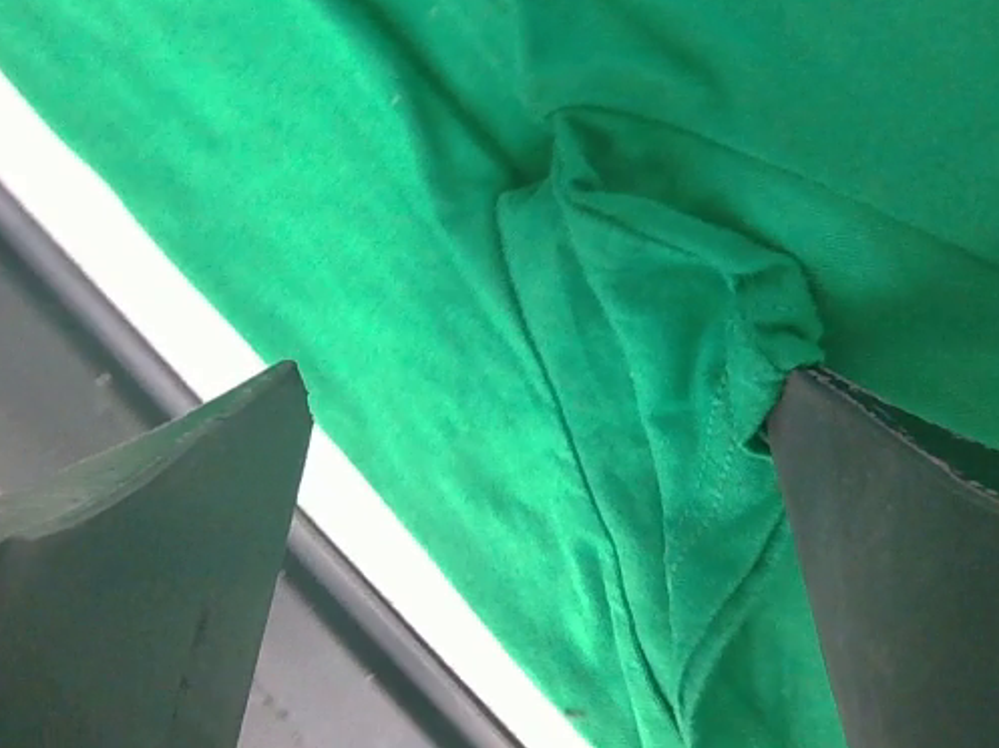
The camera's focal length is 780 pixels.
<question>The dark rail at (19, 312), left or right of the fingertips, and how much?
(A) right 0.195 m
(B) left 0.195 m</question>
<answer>B</answer>
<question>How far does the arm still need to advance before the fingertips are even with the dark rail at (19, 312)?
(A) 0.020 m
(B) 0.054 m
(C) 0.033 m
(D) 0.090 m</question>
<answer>D</answer>
